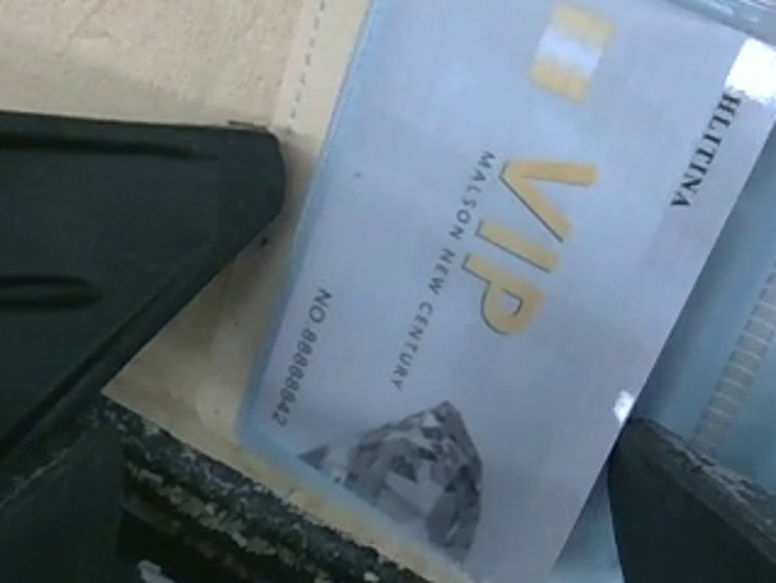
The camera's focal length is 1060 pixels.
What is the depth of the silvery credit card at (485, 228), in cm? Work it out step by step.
Real size ~ 5.7 cm
Edge pixels: (326, 149), (673, 323)
Size in pixels = sqrt((673 - 326)**2 + (323 - 149)**2) = 388 px
Depth = focal length * real size / size in pixels = 1060 * 5.7 / 388 = 15.6 cm
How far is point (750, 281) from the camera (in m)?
0.15
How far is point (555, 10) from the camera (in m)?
0.14
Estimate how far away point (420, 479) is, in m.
0.17
